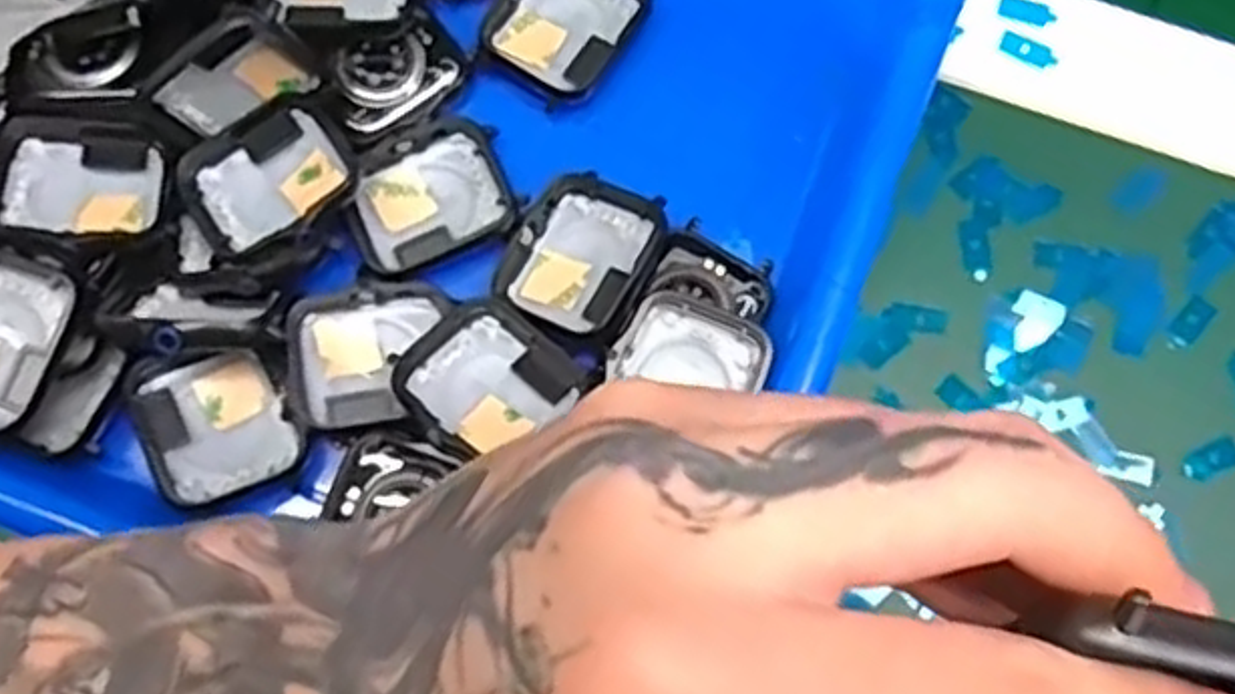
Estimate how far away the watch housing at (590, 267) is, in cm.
30.8
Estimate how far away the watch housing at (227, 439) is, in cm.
29.8
